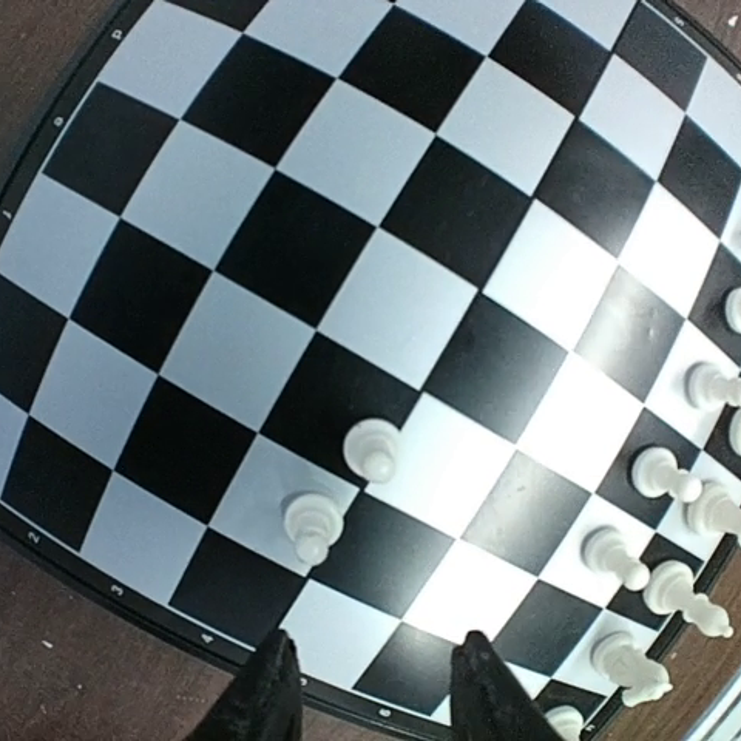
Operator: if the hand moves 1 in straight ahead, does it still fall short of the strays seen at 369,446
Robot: Yes
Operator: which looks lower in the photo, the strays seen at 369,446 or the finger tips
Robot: The finger tips
